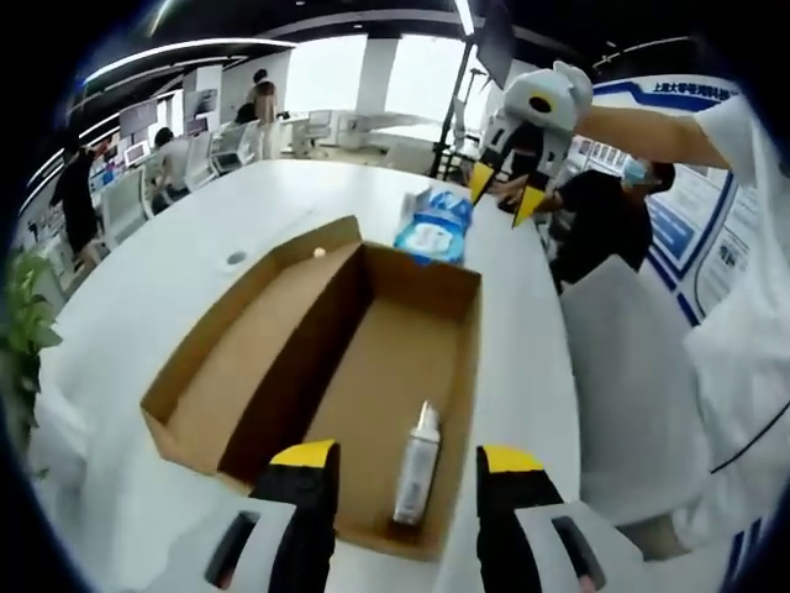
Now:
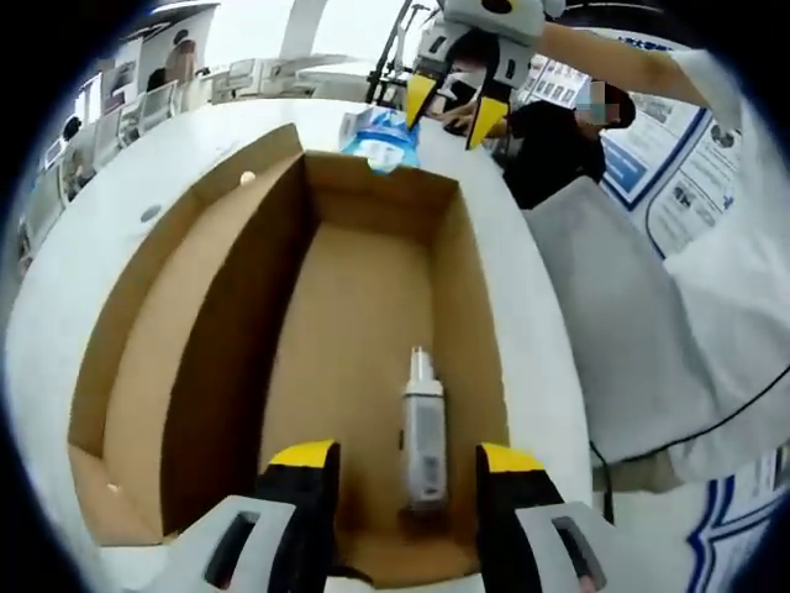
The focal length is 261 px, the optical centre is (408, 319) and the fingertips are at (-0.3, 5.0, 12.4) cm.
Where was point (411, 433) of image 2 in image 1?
[408, 465]
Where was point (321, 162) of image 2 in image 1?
[376, 252]
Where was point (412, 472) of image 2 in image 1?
[401, 491]
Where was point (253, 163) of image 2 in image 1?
[324, 242]
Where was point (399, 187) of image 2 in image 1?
[434, 277]
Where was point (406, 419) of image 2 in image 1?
[407, 454]
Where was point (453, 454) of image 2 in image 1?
[435, 486]
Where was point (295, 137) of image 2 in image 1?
[356, 228]
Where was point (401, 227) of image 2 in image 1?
[438, 308]
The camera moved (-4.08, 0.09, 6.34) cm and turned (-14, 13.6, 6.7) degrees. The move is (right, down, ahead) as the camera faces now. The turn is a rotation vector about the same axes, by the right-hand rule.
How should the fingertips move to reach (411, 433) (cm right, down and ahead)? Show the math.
Same point in image 1: (408, 465)
Lens distortion: large, but it mostly cancels out here
With the camera's turn undone = (408, 465) rotated by (14, -13.6, -6.7) degrees = (360, 395)
Parallax in x = 360 − 411 = -51 px
Pixels from centre = 360 − 408 = -48 px
Depth = (focal length × move right − pixels from centre × move ahead) ÷ parallax = (261 × (-4.08) − (-48) × 6.34) ÷ (-51) = (-1064.88 − (-304.32)) ÷ (-51) = -760.56 ÷ (-51) = 14.9 cm
Right of the camera ≈ 0.2 cm
Down from the camera ≈ 6.9 cm
From the fingertips = (right, down, depth) − fingertips = (0.2, 6.9, 14.9) − (-0.3, 5.0, 12.4) = (0.5, 1.9, 2.5) cm
Between the fingers? no
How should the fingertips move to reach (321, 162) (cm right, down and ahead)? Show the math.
Same point in image 1: (376, 252)
Lens distortion: too large to triangulate
Estimated depth ≈ 19.7 cm
Right of the camera ≈ -7.9 cm
Down from the camera ≈ -14.4 cm
From the fingertips = (right, down, depth) − fingertips = (-7.9, -14.4, 19.7) − (-0.3, 5.0, 12.4) = (-7.6, -19.4, 7.3) cm
Between the fingers? no
